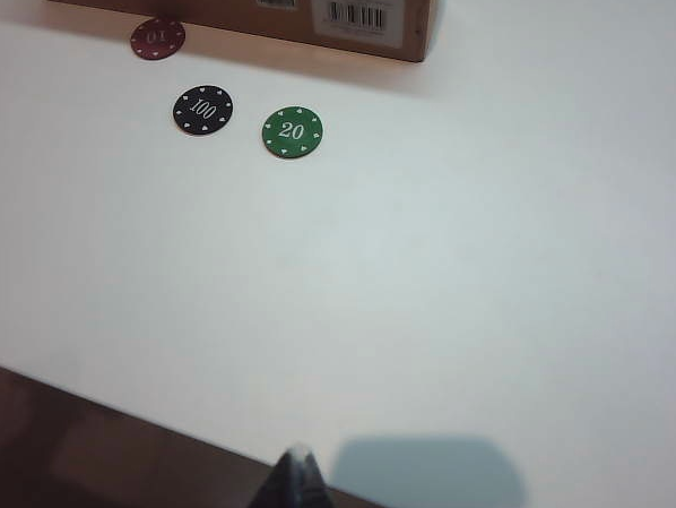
Question: Which of these is closer to the viewer: point (475, 363) or point (658, 136)? Return JSON.
Answer: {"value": "point (475, 363)"}

Question: Which of these is closer to the viewer: point (94, 130) or point (429, 487)? Return JSON.
Answer: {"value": "point (429, 487)"}

Question: Which of these is closer to the viewer: point (623, 242) or point (418, 75)? Return JSON.
Answer: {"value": "point (623, 242)"}

